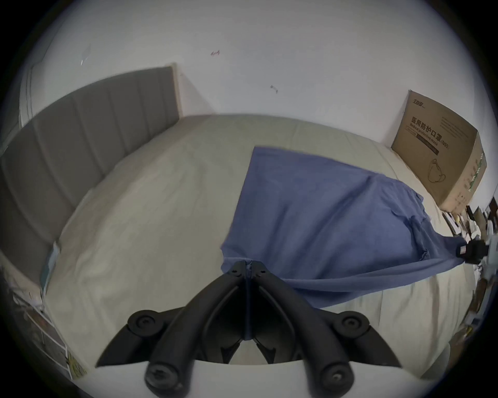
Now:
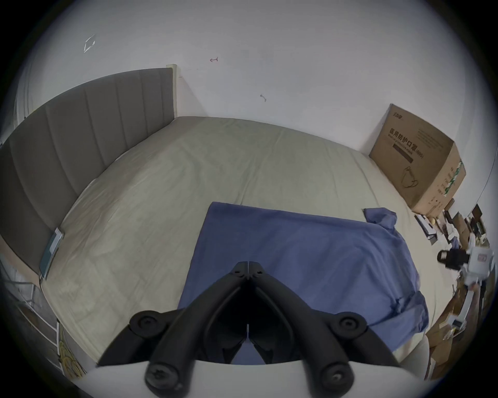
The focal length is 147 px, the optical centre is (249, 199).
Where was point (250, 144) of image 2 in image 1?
[263, 140]
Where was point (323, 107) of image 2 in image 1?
[339, 96]
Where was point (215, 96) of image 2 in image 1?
[221, 92]
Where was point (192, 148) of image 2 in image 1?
[196, 148]
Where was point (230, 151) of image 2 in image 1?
[240, 149]
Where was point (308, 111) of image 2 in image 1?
[324, 101]
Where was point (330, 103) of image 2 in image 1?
[347, 92]
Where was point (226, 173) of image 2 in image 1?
[235, 175]
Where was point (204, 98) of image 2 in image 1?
[209, 95]
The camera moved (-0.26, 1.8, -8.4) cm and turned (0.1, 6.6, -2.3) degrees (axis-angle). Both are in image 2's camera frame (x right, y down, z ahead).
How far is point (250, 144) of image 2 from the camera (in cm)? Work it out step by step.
Match in image 1: (263, 140)
Lens distortion: small
Without the rotation = (263, 140) rotated by (-0.1, -6.6, 2.3) degrees = (248, 141)
Shift in y = 141 - 144 = -3 px, too small to triangulate
Estimated depth ~ 59.0 cm
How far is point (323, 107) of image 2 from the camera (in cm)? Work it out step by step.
Match in image 1: (339, 96)
Lens distortion: too large to triangulate
Estimated depth ~ 75.8 cm
